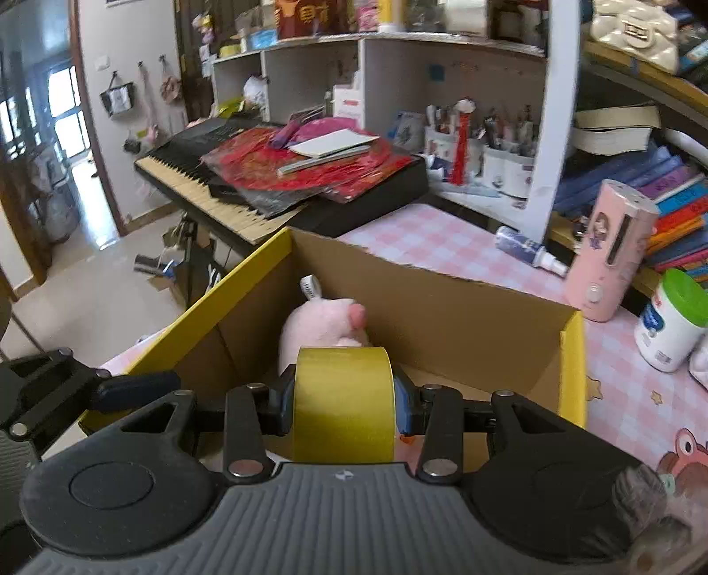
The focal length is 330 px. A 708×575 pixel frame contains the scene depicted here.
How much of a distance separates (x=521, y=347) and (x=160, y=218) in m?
2.557

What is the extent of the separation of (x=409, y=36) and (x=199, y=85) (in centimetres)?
176.6

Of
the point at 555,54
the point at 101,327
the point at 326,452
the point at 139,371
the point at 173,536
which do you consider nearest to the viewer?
the point at 173,536

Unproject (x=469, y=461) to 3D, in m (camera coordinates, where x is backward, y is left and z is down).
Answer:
(-0.202, -0.092, 0.121)

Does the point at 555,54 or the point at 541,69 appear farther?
the point at 541,69

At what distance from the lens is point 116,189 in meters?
1.851

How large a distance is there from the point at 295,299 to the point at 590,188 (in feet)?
1.490

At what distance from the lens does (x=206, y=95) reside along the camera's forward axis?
1.627 m

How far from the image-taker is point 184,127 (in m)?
1.976

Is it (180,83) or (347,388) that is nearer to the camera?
(347,388)

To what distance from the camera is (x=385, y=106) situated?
0.650m

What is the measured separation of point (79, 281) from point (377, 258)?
2313 mm

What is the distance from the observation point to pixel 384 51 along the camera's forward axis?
566 mm

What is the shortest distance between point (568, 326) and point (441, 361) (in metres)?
0.114

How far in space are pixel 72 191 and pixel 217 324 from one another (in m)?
3.419

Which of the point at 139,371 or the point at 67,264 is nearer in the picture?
the point at 139,371

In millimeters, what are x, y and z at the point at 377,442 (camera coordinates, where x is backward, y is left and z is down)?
(-106, -12, 52)

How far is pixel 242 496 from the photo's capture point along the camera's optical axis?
4.8 cm

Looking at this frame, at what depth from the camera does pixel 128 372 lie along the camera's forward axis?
0.153m

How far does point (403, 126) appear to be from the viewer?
65.2 cm

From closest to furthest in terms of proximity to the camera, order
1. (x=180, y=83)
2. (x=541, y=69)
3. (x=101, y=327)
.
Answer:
(x=541, y=69) < (x=101, y=327) < (x=180, y=83)

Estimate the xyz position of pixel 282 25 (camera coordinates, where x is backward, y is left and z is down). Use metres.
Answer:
(-0.577, 0.138, -0.627)

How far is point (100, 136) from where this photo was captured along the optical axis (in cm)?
158.1
